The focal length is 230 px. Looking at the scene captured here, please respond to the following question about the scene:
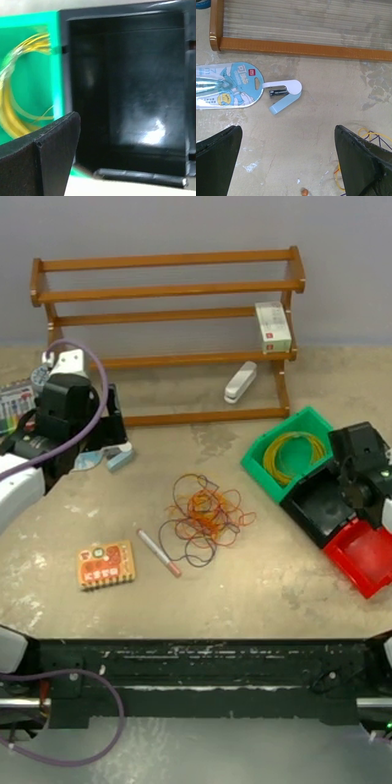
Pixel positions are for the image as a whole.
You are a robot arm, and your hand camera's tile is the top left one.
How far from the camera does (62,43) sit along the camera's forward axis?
21.7 cm

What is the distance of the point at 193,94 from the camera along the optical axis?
171 millimetres

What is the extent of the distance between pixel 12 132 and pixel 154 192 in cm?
18.5

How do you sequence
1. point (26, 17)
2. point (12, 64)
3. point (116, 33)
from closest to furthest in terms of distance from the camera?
point (26, 17) → point (116, 33) → point (12, 64)

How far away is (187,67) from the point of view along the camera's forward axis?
6.76 inches

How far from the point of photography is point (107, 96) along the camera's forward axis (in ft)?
0.944

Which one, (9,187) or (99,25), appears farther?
(99,25)

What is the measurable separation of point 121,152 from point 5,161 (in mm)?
220

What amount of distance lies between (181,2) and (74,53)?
10.5cm

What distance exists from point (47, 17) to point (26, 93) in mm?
144

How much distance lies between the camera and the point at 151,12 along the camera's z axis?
7.04 inches

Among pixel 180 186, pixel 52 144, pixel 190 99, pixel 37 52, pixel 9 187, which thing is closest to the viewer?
pixel 9 187

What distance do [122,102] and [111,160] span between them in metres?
0.068

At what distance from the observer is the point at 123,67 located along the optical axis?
27.6cm

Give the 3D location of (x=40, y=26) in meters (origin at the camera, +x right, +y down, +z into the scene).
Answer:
(-0.051, -0.066, 0.230)

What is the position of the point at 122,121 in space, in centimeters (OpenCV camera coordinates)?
(3.1, 2.9, 28.5)

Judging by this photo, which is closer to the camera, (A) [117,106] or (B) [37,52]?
(A) [117,106]

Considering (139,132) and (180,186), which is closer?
(180,186)

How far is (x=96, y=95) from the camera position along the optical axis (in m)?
0.264

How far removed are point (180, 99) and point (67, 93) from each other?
12.1cm

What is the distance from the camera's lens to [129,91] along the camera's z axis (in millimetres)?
276

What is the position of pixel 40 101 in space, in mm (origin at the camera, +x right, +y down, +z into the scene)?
(-73, 5, 334)

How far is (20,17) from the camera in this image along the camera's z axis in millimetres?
233
